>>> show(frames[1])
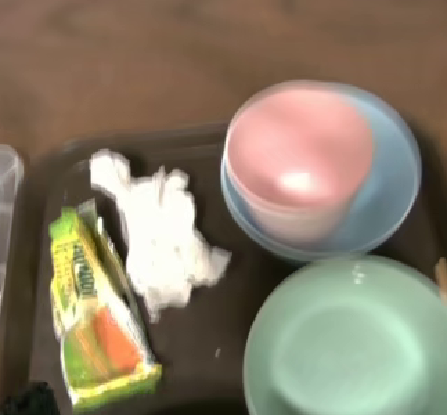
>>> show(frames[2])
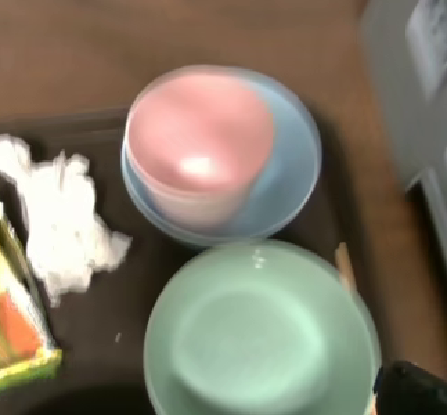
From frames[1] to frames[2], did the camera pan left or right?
Right.
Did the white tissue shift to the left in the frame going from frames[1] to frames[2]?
Yes.
